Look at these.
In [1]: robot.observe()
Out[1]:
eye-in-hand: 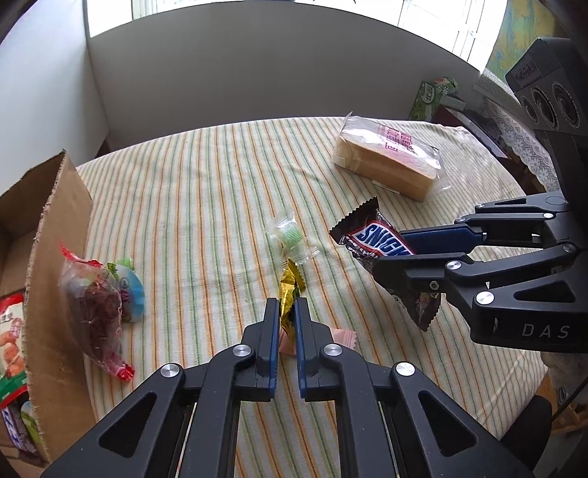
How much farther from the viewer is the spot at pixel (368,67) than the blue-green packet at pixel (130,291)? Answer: The spot at pixel (368,67) sits 452 mm further back.
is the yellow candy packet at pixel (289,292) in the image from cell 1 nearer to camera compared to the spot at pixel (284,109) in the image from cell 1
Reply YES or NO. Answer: YES
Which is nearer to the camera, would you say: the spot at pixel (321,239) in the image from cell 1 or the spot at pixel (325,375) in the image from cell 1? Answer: The spot at pixel (325,375) in the image from cell 1, I think.
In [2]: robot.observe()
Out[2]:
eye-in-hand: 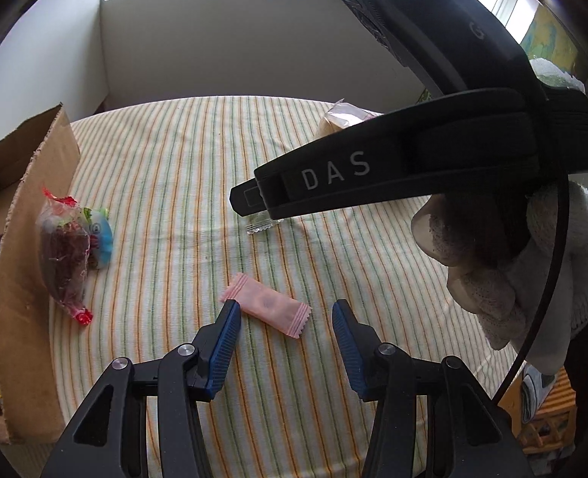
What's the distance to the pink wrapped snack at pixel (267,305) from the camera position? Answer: About 115 mm from the camera.
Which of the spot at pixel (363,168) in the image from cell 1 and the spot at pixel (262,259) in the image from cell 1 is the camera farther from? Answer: The spot at pixel (363,168) in the image from cell 1 is deeper.
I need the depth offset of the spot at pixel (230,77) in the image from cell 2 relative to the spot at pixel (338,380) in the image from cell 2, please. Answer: Roughly 399 mm farther from the camera.
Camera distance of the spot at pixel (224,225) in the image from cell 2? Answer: About 136 mm from the camera.
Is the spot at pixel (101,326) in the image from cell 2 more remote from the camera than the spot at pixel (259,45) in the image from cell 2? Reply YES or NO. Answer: NO
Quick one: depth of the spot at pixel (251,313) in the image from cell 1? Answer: Looks like 118 mm.
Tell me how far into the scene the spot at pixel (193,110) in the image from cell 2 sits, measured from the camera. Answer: Depth: 189 mm.
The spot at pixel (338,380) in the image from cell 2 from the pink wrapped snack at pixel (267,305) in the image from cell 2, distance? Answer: That's roughly 56 mm.
